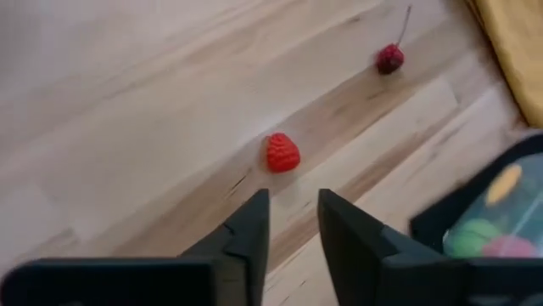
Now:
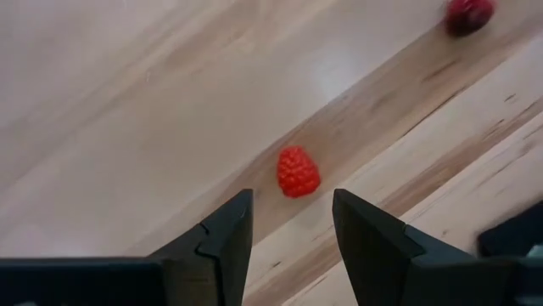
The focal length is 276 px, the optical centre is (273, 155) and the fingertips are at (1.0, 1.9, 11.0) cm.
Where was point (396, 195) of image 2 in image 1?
[351, 183]
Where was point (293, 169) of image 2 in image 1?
[281, 148]
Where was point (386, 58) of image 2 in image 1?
[341, 81]
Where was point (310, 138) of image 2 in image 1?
[290, 130]
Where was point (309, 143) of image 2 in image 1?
[290, 134]
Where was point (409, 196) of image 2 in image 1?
[360, 185]
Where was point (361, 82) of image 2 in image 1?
[325, 95]
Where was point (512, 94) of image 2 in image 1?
[420, 119]
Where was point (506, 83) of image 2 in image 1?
[416, 110]
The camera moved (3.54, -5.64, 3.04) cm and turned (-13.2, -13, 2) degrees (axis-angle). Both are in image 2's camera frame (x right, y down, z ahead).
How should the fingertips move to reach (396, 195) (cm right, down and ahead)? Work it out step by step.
In image 1: (351, 183)
Lens distortion: small
Without the rotation = (351, 183) rotated by (13.2, 13, -2) degrees = (425, 114)
Parallax in y = 114 - 195 = -81 px
Pixels from centre = 114 - 155 = -41 px
Depth = (focal length * move down - pixels from centre * move ahead) / parallax = (276 * (-5.64) - (-41) * 3.04) / (-81) = (-1556.64 - (-124.64)) / (-81) = -1432 / (-81) = 17.7 cm
Right of the camera = (x - centre x) * depth / focal length = (396 - 273) * 17.7 / 276 = 7.9 cm
Down from the camera = (y - centre y) * depth / focal length = (195 - 155) * 17.7 / 276 = 2.6 cm
From the fingertips = (right, down, depth) - fingertips = (7.9, 2.6, 17.7) - (1.0, 1.9, 11.0) = (6.9, 0.7, 6.7) cm
Is that point where the fingertips would close? no
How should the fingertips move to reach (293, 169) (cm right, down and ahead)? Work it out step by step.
In image 1: (281, 148)
Lens distortion: small
Without the rotation = (281, 148) rotated by (13.2, 13, -2) degrees = (345, 80)
Parallax in y = 80 - 169 = -89 px
Pixels from centre = 80 - 155 = -75 px
Depth = (focal length * move down - pixels from centre * move ahead) / parallax = (276 * (-5.64) - (-75) * 3.04) / (-89) = (-1556.64 - (-228)) / (-89) = -1328.64 / (-89) = 14.9 cm
Right of the camera = (x - centre x) * depth / focal length = (293 - 273) * 14.9 / 276 = 1.1 cm
Down from the camera = (y - centre y) * depth / focal length = (169 - 155) * 14.9 / 276 = 0.8 cm
From the fingertips = (right, down, depth) - fingertips = (1.1, 0.8, 14.9) - (1.0, 1.9, 11.0) = (0.1, -1.1, 3.9) cm
Is that point where the fingertips would close? no
